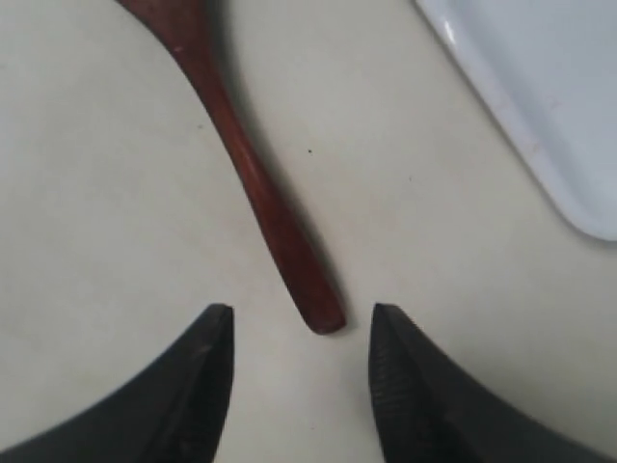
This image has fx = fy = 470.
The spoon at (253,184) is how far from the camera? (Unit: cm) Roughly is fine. About 16 centimetres.
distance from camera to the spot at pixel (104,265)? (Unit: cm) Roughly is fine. The depth is 17 centimetres.
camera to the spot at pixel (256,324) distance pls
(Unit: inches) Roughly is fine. Roughly 7 inches from the viewpoint.
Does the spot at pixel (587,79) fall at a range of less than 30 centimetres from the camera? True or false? true
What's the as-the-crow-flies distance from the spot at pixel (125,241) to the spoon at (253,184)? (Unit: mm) Estimated: 51 millimetres.
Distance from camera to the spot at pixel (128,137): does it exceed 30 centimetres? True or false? false
